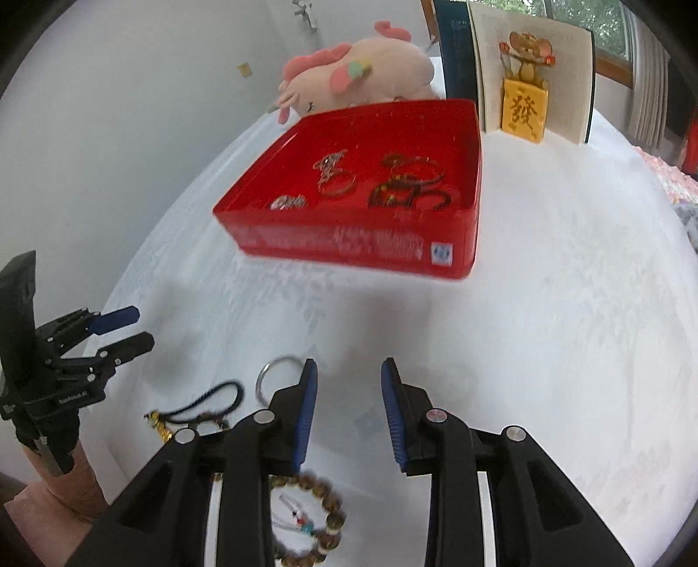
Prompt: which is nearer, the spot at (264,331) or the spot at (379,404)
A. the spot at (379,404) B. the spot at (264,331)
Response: A

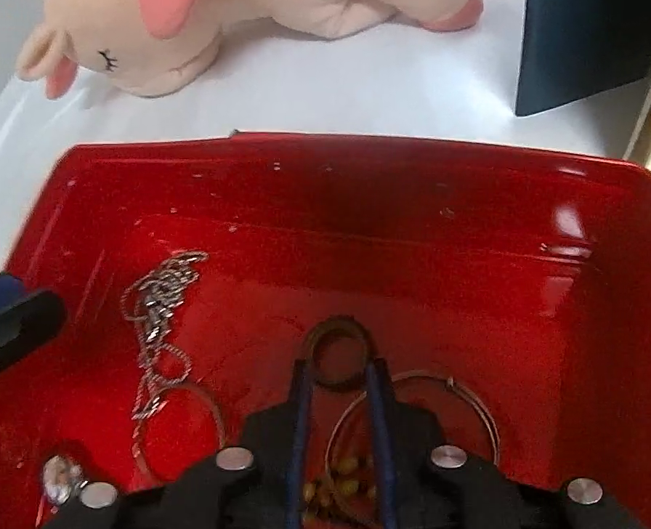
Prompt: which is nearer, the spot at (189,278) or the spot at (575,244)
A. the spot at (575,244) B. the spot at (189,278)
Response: A

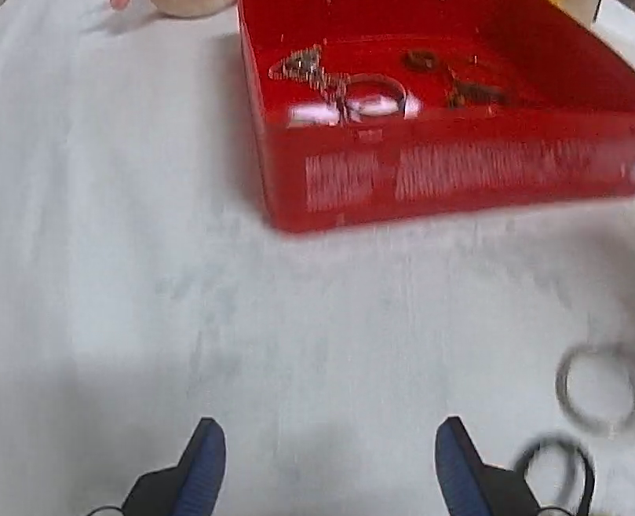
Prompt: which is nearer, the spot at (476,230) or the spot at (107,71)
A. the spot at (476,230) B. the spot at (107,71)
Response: A

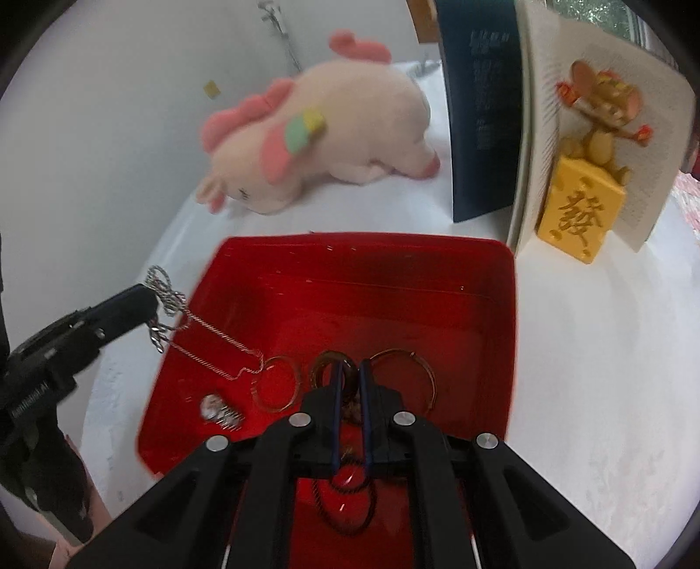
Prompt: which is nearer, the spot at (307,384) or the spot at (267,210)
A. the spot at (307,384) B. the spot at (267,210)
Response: A

